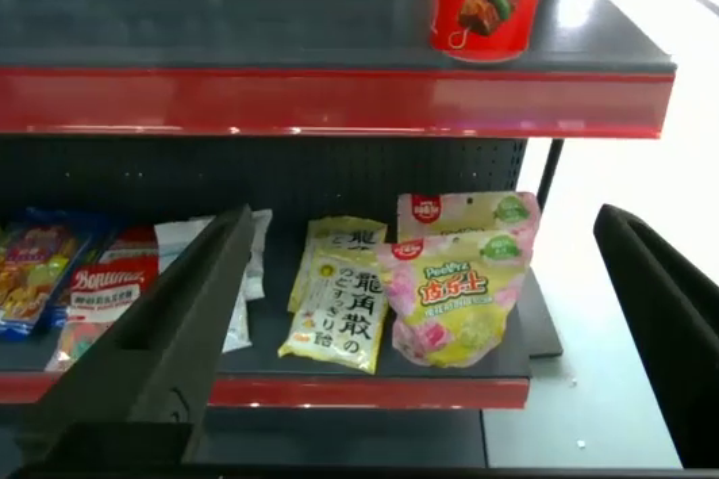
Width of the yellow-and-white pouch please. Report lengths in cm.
approx. 11.8 centimetres

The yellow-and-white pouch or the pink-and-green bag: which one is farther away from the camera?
the yellow-and-white pouch

